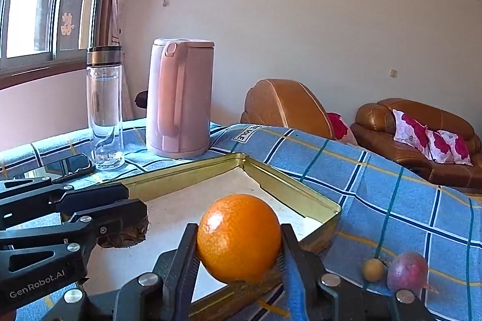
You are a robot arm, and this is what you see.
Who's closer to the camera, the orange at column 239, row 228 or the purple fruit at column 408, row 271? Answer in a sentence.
Between the orange at column 239, row 228 and the purple fruit at column 408, row 271, the one closer to the camera is the orange.
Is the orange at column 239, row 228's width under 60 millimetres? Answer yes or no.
yes
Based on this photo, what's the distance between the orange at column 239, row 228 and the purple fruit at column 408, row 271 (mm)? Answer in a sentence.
As the crow flies, the orange at column 239, row 228 to the purple fruit at column 408, row 271 is 222 millimetres.
